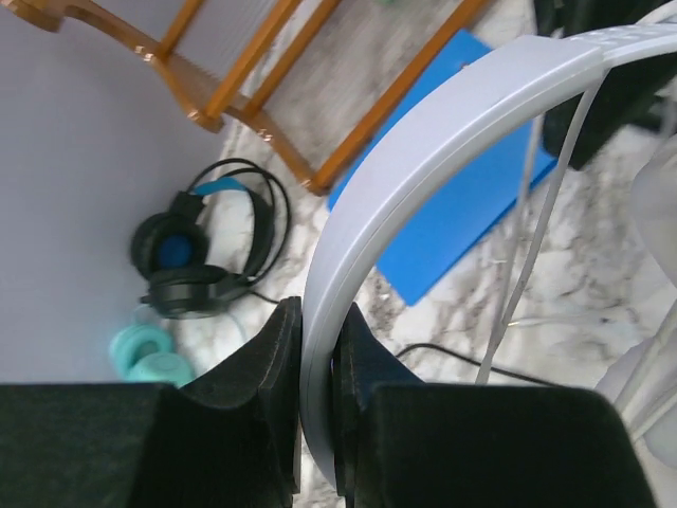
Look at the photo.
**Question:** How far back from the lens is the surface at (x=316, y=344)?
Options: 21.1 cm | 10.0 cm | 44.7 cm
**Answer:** 10.0 cm

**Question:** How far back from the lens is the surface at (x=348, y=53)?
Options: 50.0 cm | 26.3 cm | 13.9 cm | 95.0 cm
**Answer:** 50.0 cm

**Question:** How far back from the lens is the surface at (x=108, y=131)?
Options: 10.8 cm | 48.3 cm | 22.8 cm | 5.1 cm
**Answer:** 48.3 cm

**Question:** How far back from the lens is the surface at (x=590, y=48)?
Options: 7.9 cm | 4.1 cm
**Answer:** 7.9 cm

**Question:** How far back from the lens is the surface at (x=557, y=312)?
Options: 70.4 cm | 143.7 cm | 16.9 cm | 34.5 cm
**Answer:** 34.5 cm

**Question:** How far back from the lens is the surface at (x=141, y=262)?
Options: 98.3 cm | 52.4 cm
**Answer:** 52.4 cm

